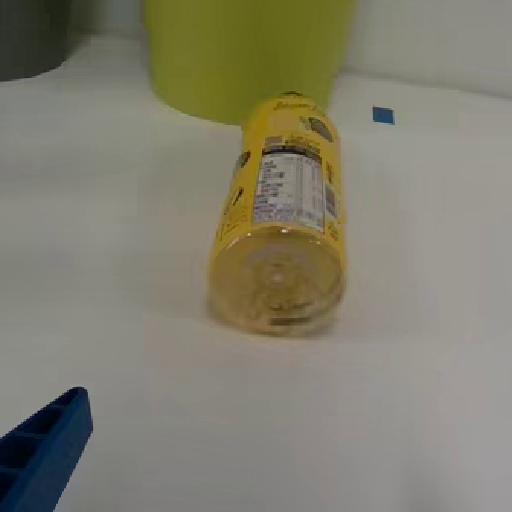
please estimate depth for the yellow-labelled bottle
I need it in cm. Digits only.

25.7

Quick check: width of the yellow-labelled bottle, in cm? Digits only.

5.7

